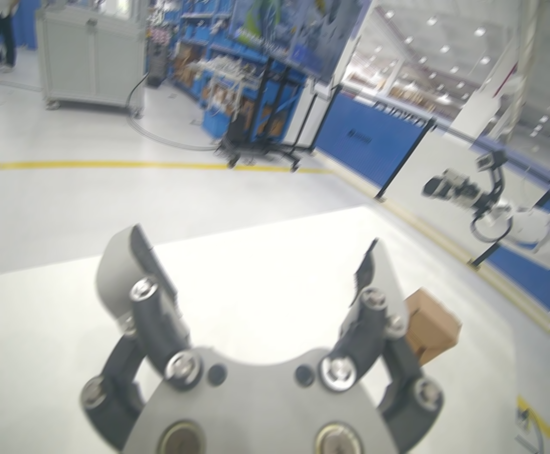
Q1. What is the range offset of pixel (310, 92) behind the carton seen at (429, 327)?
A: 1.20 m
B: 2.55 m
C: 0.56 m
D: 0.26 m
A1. B

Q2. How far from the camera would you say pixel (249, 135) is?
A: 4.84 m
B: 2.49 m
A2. B

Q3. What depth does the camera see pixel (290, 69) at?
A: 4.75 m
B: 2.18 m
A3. B

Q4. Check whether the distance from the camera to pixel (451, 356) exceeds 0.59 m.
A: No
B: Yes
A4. A

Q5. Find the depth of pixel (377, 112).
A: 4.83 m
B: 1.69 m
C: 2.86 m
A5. C

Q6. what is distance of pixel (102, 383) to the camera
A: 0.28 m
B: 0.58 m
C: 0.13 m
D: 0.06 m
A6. D

